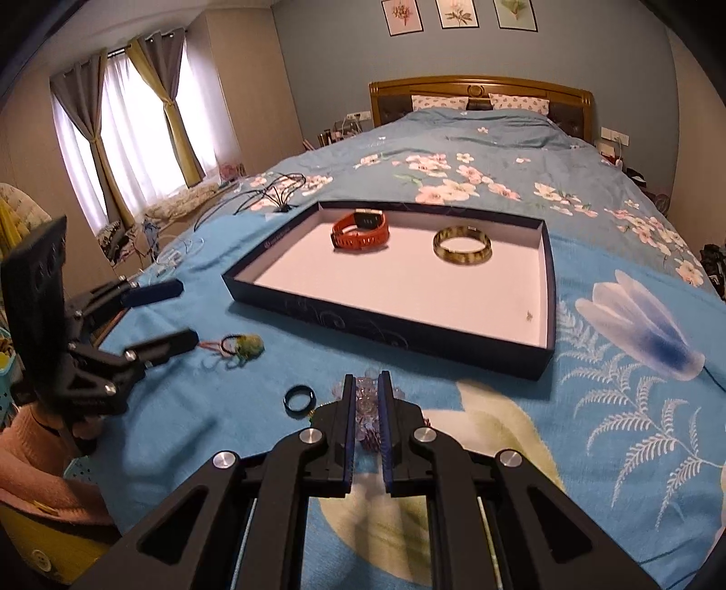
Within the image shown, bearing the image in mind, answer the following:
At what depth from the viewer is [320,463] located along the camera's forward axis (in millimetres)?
68

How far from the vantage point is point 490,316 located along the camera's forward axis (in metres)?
0.202

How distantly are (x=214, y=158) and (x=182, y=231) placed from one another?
3.182ft

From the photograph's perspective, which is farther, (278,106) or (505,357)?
(278,106)

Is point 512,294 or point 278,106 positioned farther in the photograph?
point 278,106

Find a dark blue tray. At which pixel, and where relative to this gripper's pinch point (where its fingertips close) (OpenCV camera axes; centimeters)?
(363, 322), offset (-0.2, -3.1, 6.6)

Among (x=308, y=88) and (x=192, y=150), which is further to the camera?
(x=308, y=88)

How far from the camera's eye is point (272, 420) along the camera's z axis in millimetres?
170

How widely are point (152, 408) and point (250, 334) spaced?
4.81 inches

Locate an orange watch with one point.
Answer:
(361,233)

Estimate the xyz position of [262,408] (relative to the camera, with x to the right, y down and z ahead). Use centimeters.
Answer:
(-7.1, 6.6, 17.8)

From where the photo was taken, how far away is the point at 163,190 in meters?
1.818

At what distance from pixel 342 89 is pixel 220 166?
1.391m

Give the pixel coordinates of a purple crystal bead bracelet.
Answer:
(365,408)

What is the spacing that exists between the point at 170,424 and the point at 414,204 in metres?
0.340

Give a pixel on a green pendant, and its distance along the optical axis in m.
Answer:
(249, 345), 0.214 m

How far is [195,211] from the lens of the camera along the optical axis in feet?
6.035

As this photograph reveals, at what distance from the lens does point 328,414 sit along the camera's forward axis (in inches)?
3.48

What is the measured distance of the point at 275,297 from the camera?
9.09 inches

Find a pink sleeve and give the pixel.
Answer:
(27,454)

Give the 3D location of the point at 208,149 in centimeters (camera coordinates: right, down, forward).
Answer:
(-151.8, -160.2, 205.5)

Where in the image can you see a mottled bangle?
(462, 245)

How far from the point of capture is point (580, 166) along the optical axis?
2.516ft
